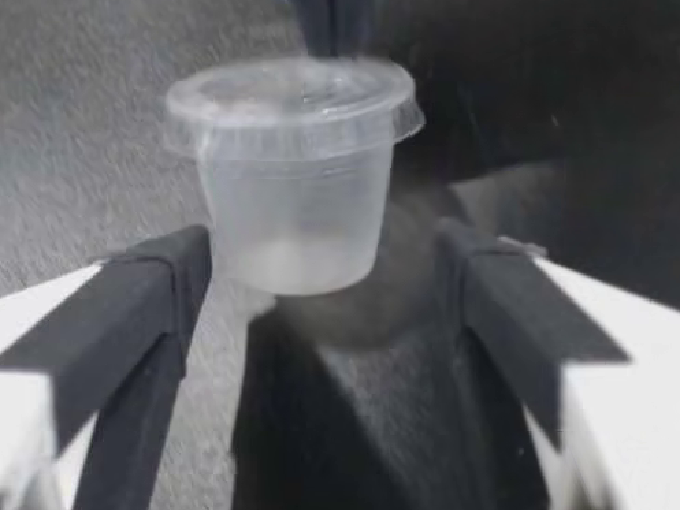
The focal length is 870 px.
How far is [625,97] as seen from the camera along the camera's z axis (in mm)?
167

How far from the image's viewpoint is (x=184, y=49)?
202 millimetres

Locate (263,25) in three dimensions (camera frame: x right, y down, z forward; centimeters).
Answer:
(-1.7, -5.3, 19.8)

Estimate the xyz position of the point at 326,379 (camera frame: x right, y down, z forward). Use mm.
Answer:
(-3, 23, 160)

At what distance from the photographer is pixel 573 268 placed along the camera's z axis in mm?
157

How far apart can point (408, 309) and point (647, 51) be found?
0.223 feet

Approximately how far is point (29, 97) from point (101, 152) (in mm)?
30

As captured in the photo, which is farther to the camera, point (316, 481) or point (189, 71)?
point (189, 71)

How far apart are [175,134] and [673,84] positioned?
0.100m

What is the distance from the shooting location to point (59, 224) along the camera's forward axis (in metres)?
0.191

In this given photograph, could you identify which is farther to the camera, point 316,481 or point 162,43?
point 162,43

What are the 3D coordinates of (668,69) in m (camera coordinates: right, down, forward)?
(0.062, -0.035, 0.167)

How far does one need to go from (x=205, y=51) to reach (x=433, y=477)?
4.31 inches

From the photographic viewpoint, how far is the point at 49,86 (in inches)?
8.24

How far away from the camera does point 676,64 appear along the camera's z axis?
0.167 meters

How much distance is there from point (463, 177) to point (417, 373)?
1.56 inches

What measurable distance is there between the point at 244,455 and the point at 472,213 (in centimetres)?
6.2

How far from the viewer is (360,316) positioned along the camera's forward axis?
0.164 m

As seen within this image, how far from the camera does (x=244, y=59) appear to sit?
0.195 metres

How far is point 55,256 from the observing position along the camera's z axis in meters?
0.188
